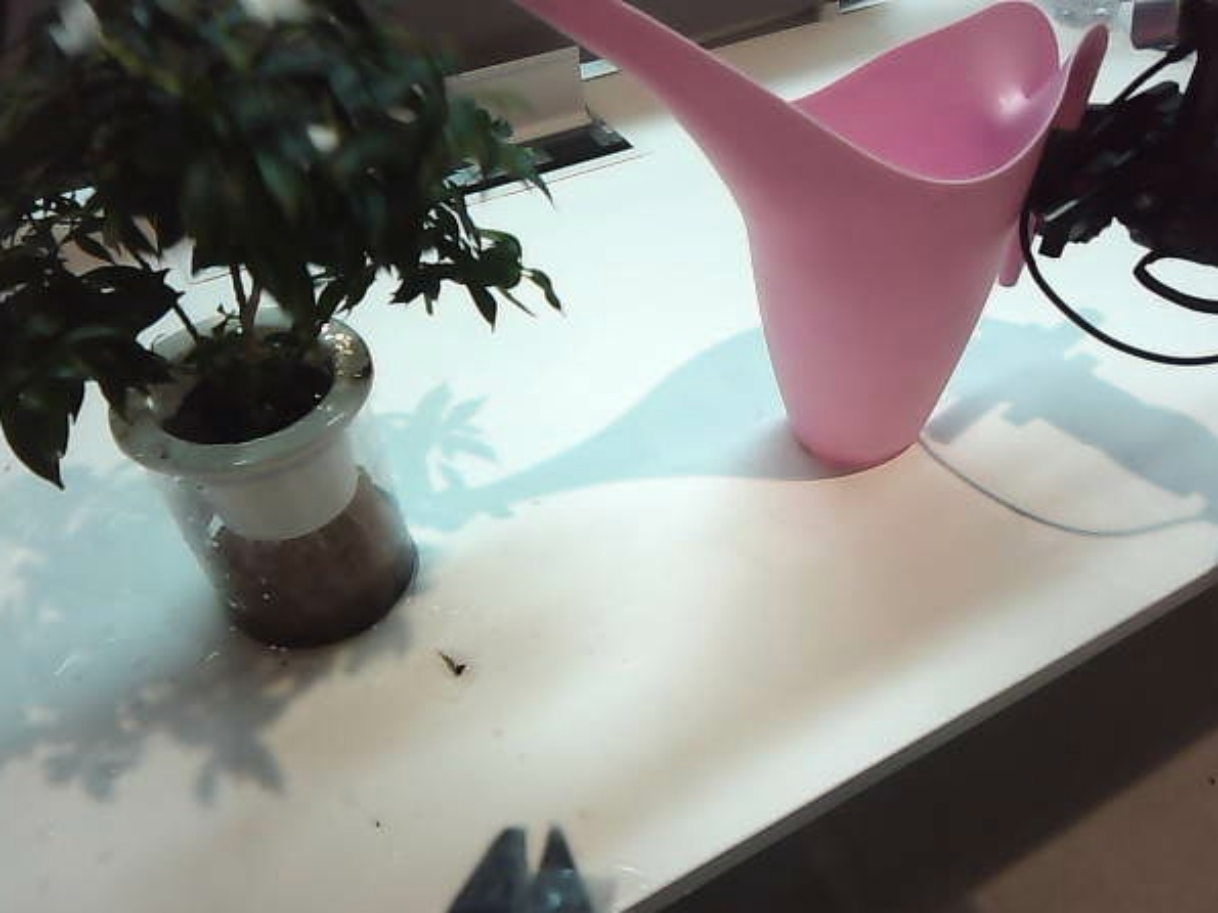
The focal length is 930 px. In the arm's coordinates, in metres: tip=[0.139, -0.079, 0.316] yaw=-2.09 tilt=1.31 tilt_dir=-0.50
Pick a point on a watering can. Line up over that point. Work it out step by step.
Watering can: pixel (881, 185)
Going straight down, the gripper lands: below the picture
Error right in the picture ≈ 0.108 m
Error up in the picture ≈ 0.337 m
Picture right, in the arm's axes = (cos(yaw), sin(yaw)) = (cos(-2.09), sin(-2.09)) = (-0.496, -0.868)
Picture up, in the arm's axes = (-sin(yaw), cos(yaw)) = (0.868, -0.496)
Move = error right × picture right + error up × picture up = 0.108 × (-0.496, -0.868) + 0.337 × (0.868, -0.496) = (0.239, -0.261) m
Goal = tip + move = (0.139, -0.079) + (0.239, -0.261) = (0.378, -0.340) m
Distance to move = √(0.239² + (-0.261)²) = 0.354 m
Lined up to begin with (within 0.02 m)? 0.354 ≥ 0.02, so no
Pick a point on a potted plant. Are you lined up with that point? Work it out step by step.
Potted plant: pixel (281, 148)
Going straight down, the gripper lands: below the picture
Error right in the picture ≈ -0.117 m
Error up in the picture ≈ 0.274 m
Picture right, in the arm's axes = (cos(yaw), sin(yaw)) = (cos(-2.09), sin(-2.09)) = (-0.496, -0.868)
Picture up, in the arm's axes = (-sin(yaw), cos(yaw)) = (0.868, -0.496)
Move = error right × picture right + error up × picture up = -0.117 × (-0.496, -0.868) + 0.274 × (0.868, -0.496) = (0.296, -0.034) m
Goal = tip + move = (0.139, -0.079) + (0.296, -0.034) = (0.435, -0.113) m
Distance to move = √(0.296² + (-0.034)²) = 0.298 m
Lined up (within 0.02 m)? 0.298 ≥ 0.02, so no
